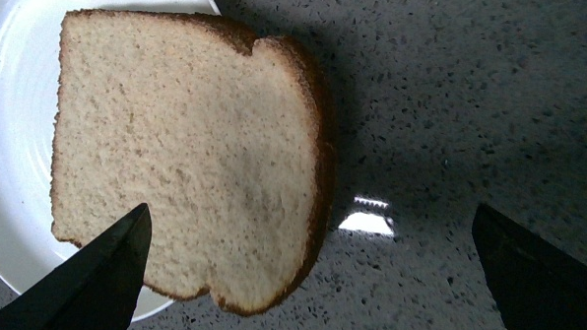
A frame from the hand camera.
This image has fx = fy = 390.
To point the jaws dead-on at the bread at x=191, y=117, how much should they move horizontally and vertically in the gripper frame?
0.036m left / 0.004m up

